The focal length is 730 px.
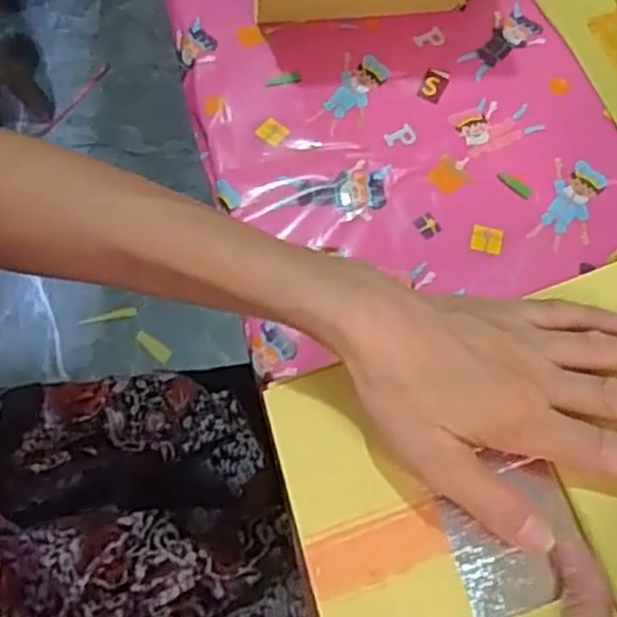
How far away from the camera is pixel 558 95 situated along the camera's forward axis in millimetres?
513

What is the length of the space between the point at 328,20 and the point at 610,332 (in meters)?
0.328

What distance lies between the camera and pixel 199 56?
0.543 metres

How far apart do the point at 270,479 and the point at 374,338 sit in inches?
13.58

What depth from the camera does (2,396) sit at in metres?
0.593

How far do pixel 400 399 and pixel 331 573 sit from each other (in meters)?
0.085

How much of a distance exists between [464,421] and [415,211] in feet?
0.678

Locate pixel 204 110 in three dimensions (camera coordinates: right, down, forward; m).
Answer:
(-0.077, -0.148, 0.532)

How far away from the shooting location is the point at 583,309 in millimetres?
360

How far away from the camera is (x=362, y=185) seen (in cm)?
50.5

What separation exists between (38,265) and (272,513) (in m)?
0.338

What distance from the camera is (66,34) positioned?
4.792ft

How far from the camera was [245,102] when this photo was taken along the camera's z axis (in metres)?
0.529

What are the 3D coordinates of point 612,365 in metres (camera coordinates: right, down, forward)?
(0.144, 0.024, 0.347)

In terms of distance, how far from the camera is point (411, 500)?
0.355 metres

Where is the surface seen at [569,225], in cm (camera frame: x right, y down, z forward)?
(18.0, -5.8, 48.9)

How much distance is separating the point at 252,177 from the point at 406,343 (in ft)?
0.770

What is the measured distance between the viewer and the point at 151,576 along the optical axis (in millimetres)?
509
